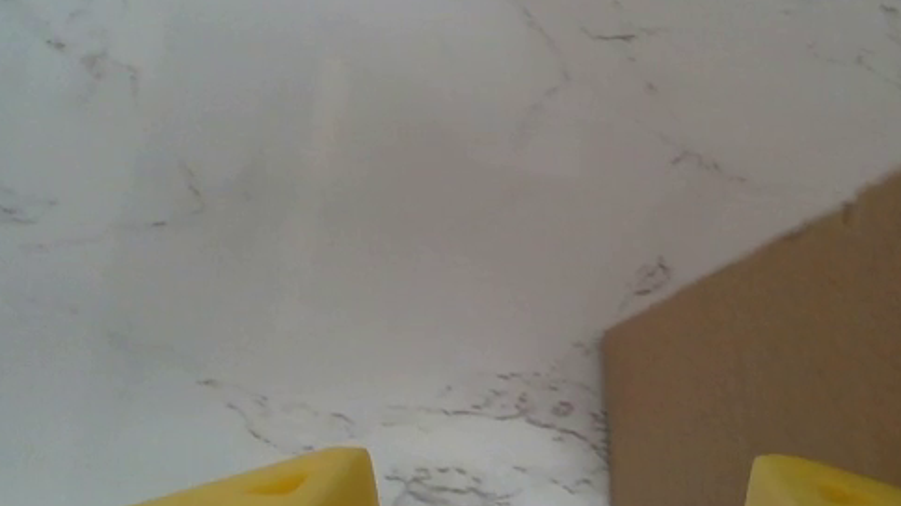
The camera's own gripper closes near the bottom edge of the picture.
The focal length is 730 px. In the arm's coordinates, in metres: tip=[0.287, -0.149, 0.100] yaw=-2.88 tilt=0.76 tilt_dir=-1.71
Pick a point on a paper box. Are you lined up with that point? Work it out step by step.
Paper box: at (896, 322)
Going straight down, the gripper lands at: (438, 442)
Offset right in the image ~ 0.038 m
Offset up in the image ~ 0.022 m
Image right, in the arm's axes = (cos(yaw), sin(yaw)) = (cos(-2.88), sin(-2.88)) = (-0.966, -0.259)
Image up, in the arm's axes = (-sin(yaw), cos(yaw)) = (0.259, -0.966)
Move = offset right * image right + offset up * image up = 0.038 * (-0.966, -0.259) + 0.022 * (0.259, -0.966) = (-0.031, -0.031) m
Goal = tip + move = (0.287, -0.149) + (-0.031, -0.031) = (0.256, -0.180) m
Distance to move = sqrt((-0.031)**2 + (-0.031)**2) = 0.044 m
Lined up (within 0.02 m)? 0.044 >= 0.02, so no
